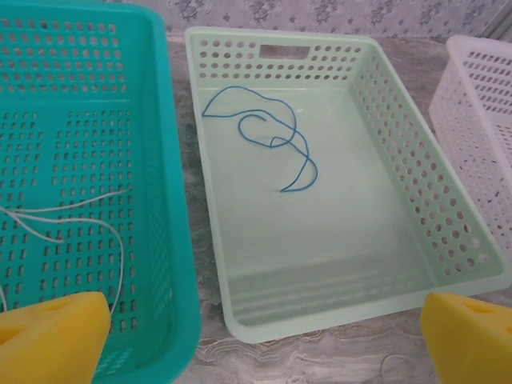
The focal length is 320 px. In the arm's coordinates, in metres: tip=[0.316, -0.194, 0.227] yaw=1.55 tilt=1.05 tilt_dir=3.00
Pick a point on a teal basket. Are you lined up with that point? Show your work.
Teal basket: at (88, 122)
Spot straight below the gripper: (214, 368)
Gap right in the picture ≈ -0.168 m
Gap up in the picture ≈ 0.245 m
Picture right, in the arm's axes = (cos(yaw), sin(yaw)) = (cos(1.55), sin(1.55)) = (0.021, 1.000)
Picture up, in the arm's axes = (-sin(yaw), cos(yaw)) = (-1.000, 0.021)
Move = gap right × picture right + gap up × picture up = -0.168 × (0.021, 1.000) + 0.245 × (-1.000, 0.021) = (-0.249, -0.163) m
Goal = tip + move = (0.316, -0.194) + (-0.249, -0.163) = (0.067, -0.357) m
Length of the move = √((-0.249)² + (-0.163)²) = 0.298 m
Lined up (within 0.02 m)? 0.298 ≥ 0.02, so no
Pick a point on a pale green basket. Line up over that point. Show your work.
Pale green basket: at (388, 231)
Spot straight below the gripper: (214, 368)
Gap right in the picture ≈ 0.188 m
Gap up in the picture ≈ 0.142 m
Picture right, in the arm's axes = (cos(yaw), sin(yaw)) = (cos(1.55), sin(1.55)) = (0.021, 1.000)
Picture up, in the arm's axes = (-sin(yaw), cos(yaw)) = (-1.000, 0.021)
Move = gap right × picture right + gap up × picture up = 0.188 × (0.021, 1.000) + 0.142 × (-1.000, 0.021) = (-0.138, 0.191) m
Goal = tip + move = (0.316, -0.194) + (-0.138, 0.191) = (0.178, -0.003) m
Length of the move = √((-0.138)² + 0.191²) = 0.236 m
Lined up to begin with (within 0.02 m)? 0.236 ≥ 0.02, so no
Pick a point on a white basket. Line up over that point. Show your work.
White basket: at (470, 111)
Spot straight below the gripper: (214, 368)
Gap right in the picture ≈ 0.272 m
Gap up in the picture ≈ 0.263 m
Picture right, in the arm's axes = (cos(yaw), sin(yaw)) = (cos(1.55), sin(1.55)) = (0.021, 1.000)
Picture up, in the arm's axes = (-sin(yaw), cos(yaw)) = (-1.000, 0.021)
Move = gap right × picture right + gap up × picture up = 0.272 × (0.021, 1.000) + 0.263 × (-1.000, 0.021) = (-0.257, 0.278) m
Goal = tip + move = (0.316, -0.194) + (-0.257, 0.278) = (0.059, 0.084) m
Length of the move = √((-0.257)² + 0.278²) = 0.379 m
Lined up to begin with (within 0.02 m)? 0.379 ≥ 0.02, so no
